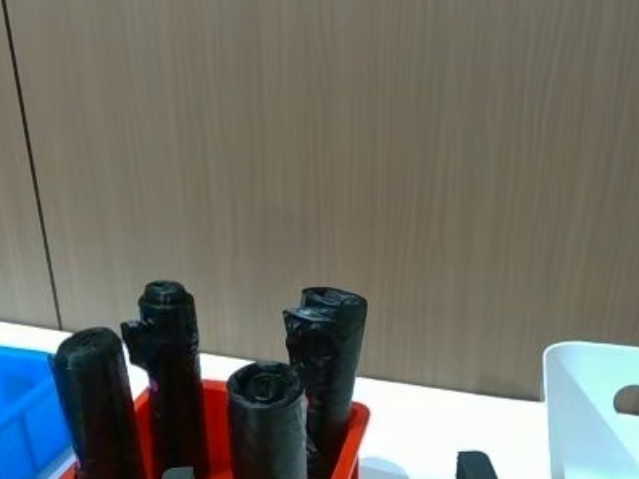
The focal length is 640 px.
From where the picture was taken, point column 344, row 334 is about 42.1 cm away.
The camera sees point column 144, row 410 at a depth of 47.4 cm.
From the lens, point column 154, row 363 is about 44.8 cm away.
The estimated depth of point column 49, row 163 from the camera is 69.2 cm.
